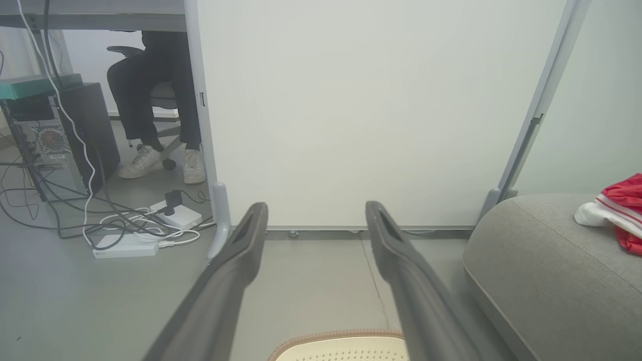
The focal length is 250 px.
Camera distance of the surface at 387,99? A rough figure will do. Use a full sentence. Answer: By my estimate, the surface at 387,99 is 692 millimetres from the camera.
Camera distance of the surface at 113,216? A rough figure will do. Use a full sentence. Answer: By my estimate, the surface at 113,216 is 975 millimetres from the camera.
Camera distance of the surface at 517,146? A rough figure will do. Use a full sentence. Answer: By my estimate, the surface at 517,146 is 802 millimetres from the camera.
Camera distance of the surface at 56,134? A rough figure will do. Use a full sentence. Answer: By my estimate, the surface at 56,134 is 950 millimetres from the camera.
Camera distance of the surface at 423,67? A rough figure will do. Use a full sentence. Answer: By my estimate, the surface at 423,67 is 660 millimetres from the camera.
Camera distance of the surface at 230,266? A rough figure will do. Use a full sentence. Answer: By my estimate, the surface at 230,266 is 76 millimetres from the camera.
